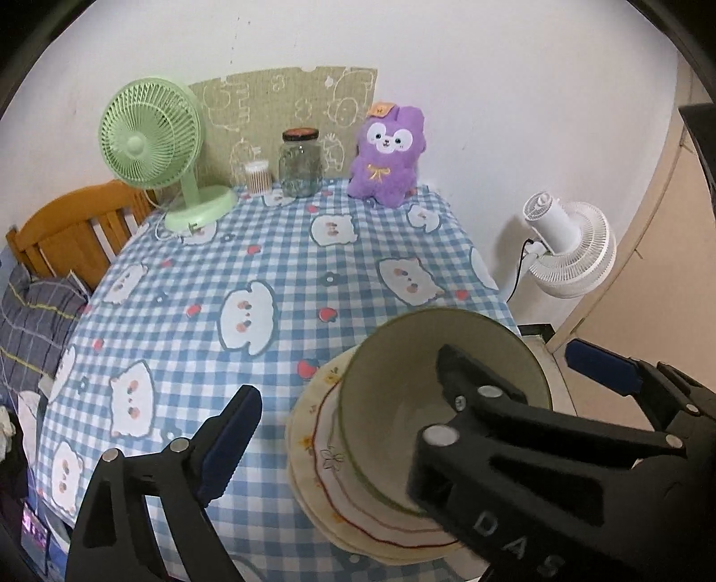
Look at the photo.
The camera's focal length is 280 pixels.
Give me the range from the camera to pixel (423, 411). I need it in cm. 16.4cm.
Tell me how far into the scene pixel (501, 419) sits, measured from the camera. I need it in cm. 6.0cm.
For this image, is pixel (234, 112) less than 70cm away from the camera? Yes.
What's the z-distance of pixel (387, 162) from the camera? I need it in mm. 466mm.
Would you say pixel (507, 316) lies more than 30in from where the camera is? No.
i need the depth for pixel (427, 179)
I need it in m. 0.609m.
